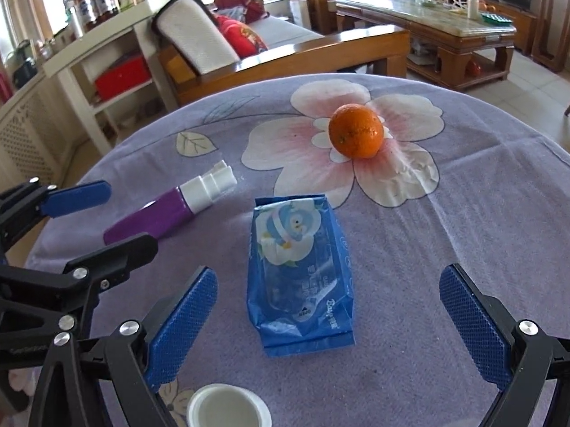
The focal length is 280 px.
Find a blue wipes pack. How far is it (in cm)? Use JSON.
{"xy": [299, 276], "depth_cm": 12.6}
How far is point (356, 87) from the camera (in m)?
0.261
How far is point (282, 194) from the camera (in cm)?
18.7
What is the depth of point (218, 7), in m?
1.994
